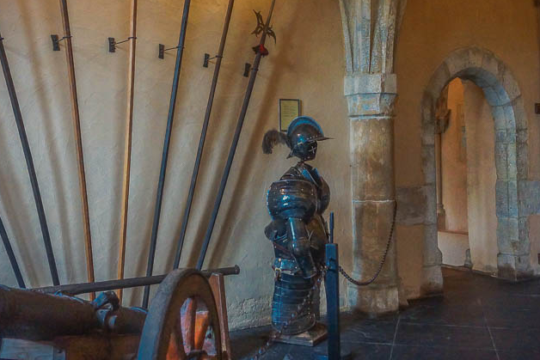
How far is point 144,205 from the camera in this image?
3954mm

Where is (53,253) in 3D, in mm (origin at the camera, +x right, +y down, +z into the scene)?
(-1364, 464, 3591)

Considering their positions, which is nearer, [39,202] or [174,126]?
[39,202]

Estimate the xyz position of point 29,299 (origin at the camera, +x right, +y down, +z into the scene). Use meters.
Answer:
(-0.73, 0.36, 1.74)

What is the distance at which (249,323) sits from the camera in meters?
4.49

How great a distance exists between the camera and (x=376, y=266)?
481 centimetres

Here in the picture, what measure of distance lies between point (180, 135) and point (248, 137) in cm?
60

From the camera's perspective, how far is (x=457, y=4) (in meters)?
5.59

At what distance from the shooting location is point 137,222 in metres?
3.92

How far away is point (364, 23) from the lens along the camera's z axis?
4.77 metres

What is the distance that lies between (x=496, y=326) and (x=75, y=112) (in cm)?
350

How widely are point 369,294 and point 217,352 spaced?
279 cm

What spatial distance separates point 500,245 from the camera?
6.17 meters

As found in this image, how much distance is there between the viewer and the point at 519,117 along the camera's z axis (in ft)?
19.7

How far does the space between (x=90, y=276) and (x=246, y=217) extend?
135cm

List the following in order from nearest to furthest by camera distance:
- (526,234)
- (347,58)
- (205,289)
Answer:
(205,289) → (347,58) → (526,234)

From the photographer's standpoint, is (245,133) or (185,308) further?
(245,133)

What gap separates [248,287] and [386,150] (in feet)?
5.43

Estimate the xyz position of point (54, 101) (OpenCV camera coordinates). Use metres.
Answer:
(-1.39, -0.51, 3.61)

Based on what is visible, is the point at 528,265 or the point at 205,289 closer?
the point at 205,289

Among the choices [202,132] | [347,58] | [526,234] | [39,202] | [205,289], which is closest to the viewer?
[205,289]

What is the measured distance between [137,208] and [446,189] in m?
7.38

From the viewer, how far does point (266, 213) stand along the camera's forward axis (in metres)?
4.57
